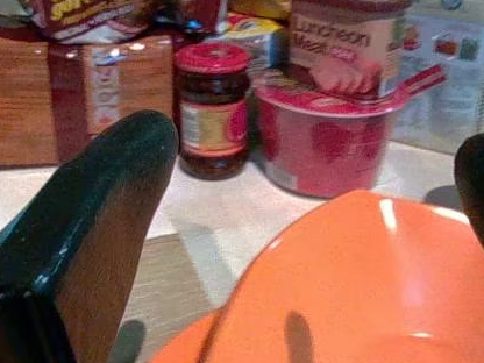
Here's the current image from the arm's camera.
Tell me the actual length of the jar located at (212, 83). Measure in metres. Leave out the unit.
0.114
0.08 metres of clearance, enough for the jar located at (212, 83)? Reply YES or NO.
YES
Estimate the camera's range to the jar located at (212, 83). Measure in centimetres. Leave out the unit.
37.2
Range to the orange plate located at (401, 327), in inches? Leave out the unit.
9.8
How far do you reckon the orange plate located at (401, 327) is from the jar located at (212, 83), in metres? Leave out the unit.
0.218
